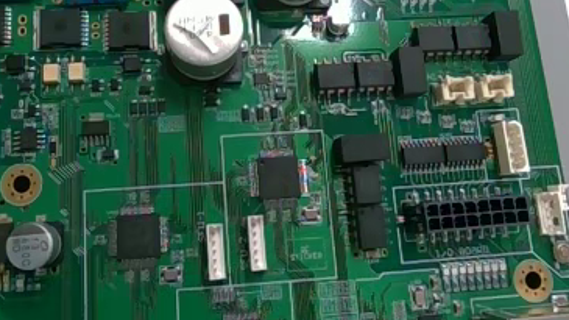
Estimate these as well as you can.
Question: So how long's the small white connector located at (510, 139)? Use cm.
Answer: 1.3 cm.

